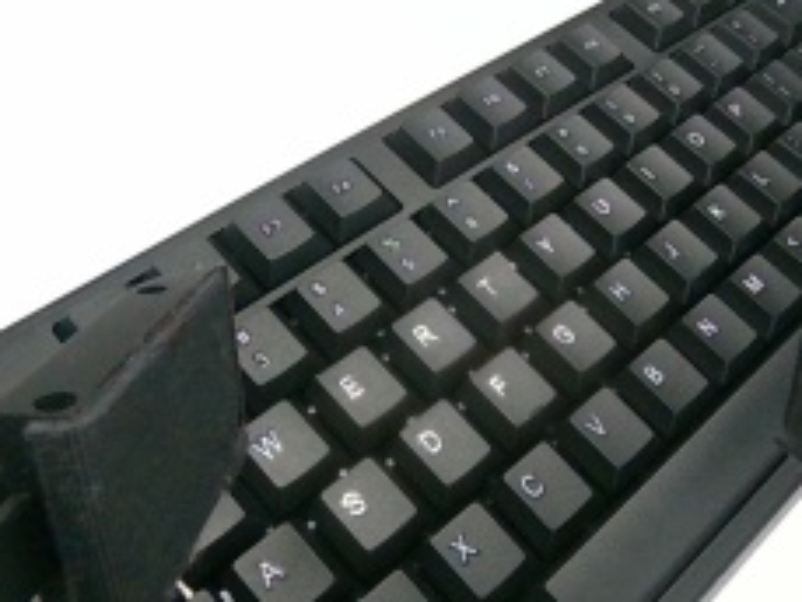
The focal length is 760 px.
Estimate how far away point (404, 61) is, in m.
0.224
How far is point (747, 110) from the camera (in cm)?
20.2
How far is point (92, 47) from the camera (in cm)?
20.7
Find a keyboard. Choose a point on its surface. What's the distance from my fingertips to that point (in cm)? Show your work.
Where the fingertips would meet: pixel (499, 352), depth ≈ 10.8 cm
Keyboard: pixel (523, 267), depth ≈ 17.0 cm
Forward = object depth - fingertip depth = 17.0 - 10.8 = 6.2 cm
Right of the fingertips ≈ 0.8 cm
Down from the fingertips ≈ -2.2 cm
Total distance = √(forward² + right² + down²) = √(6.2² + 0.8² + (-2.2)²) = 6.6 cm
